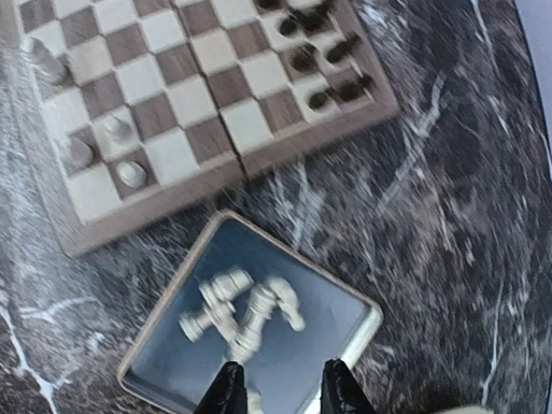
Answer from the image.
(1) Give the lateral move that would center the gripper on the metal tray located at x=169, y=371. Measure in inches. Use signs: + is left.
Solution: 3.6
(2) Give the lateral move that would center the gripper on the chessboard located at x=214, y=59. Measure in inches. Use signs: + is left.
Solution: 2.0
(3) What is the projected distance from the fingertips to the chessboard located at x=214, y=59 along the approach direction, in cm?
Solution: 21.2
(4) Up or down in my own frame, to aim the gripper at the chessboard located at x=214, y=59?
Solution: up
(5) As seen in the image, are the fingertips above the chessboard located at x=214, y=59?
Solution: no
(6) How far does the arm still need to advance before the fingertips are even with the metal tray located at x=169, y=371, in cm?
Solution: 11.3
